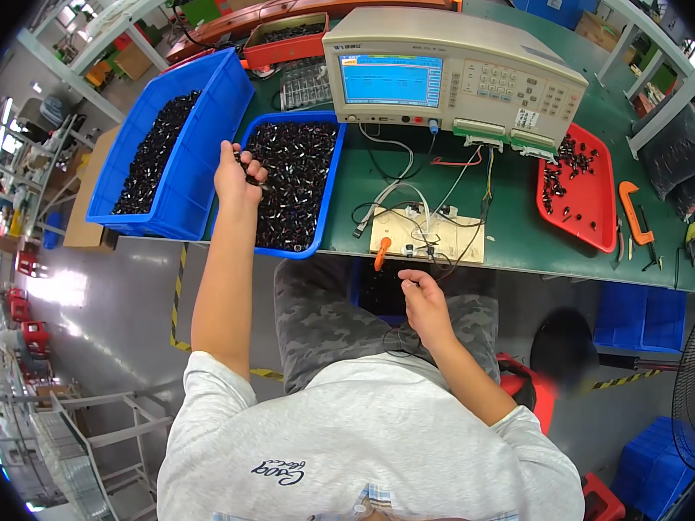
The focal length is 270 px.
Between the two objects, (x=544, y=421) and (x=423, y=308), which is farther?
(x=544, y=421)

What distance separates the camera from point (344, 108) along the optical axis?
39.5 cm

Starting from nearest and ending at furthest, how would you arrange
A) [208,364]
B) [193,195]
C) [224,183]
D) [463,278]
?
[208,364] < [224,183] < [193,195] < [463,278]

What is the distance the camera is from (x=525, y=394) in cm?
54.8

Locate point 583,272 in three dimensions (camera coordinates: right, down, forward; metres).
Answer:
(0.494, 0.023, 0.394)

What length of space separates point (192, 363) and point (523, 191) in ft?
2.202

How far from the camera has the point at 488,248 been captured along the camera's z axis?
1.438 feet

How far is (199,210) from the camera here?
499mm

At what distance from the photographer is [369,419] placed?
0.334 m

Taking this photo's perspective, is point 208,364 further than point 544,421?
No

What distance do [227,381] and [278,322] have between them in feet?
1.183

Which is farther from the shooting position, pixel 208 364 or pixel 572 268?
pixel 572 268

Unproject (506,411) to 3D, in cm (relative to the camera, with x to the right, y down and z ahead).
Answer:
(27.1, 26.1, 34.4)

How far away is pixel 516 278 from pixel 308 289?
0.959m

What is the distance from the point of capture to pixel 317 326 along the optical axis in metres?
0.611

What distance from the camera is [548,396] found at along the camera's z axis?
1.896ft

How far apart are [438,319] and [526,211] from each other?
29.1 centimetres

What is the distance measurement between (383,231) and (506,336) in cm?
99.4

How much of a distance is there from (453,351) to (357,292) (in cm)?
77.3

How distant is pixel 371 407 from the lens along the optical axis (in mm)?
357

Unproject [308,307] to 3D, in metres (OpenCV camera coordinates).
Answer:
(-0.097, 0.115, 0.649)

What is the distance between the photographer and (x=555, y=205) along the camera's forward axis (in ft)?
1.378

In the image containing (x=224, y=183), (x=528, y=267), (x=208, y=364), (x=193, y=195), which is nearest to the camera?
(x=208, y=364)
